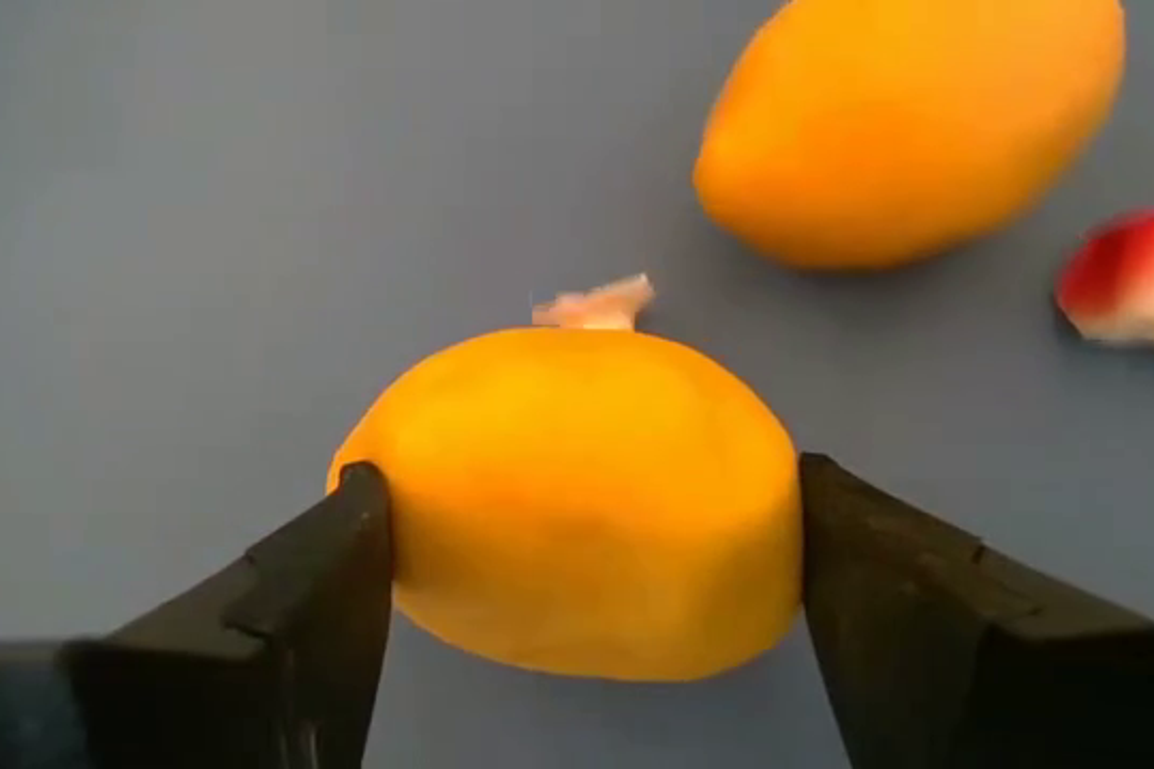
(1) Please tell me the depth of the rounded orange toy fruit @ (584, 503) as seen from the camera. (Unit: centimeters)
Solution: 9.3 cm
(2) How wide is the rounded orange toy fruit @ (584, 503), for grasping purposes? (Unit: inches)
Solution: 2.5 in
